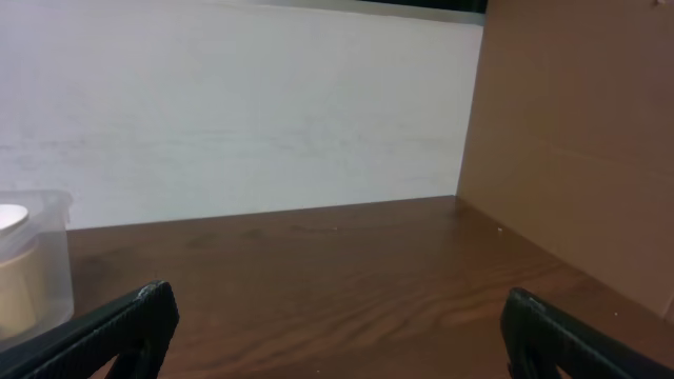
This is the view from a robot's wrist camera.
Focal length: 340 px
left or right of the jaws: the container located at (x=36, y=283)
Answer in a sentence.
To line up with the container located at (x=36, y=283), the gripper must shift left.

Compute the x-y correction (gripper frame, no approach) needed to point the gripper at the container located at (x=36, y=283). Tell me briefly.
It's 27.3 centimeters to the left and 13.7 centimeters down.

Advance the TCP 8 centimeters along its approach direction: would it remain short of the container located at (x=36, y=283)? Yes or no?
Yes

